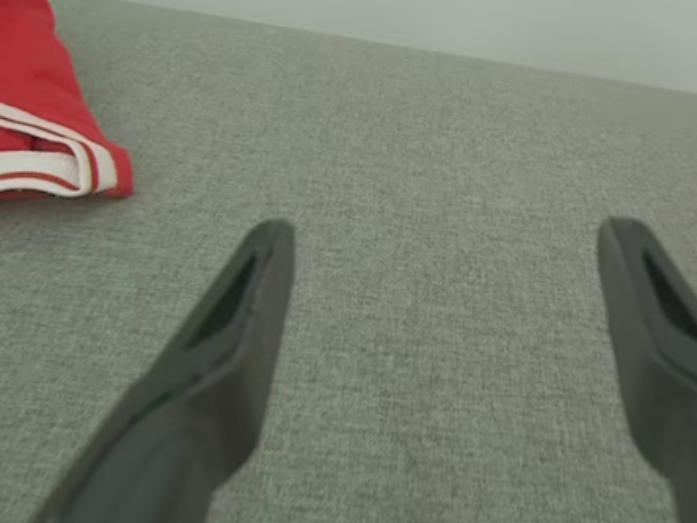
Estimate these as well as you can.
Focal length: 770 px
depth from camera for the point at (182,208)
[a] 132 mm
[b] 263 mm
[b]
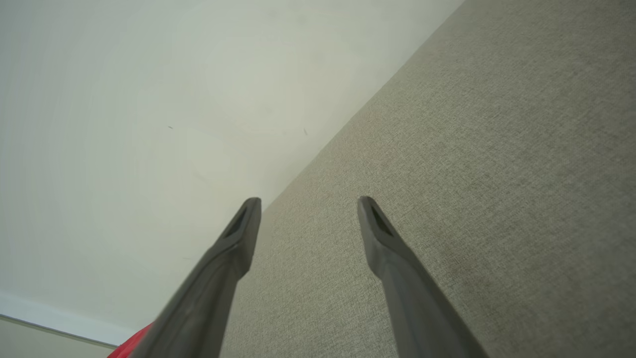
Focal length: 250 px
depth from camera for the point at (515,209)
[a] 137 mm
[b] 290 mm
[a]
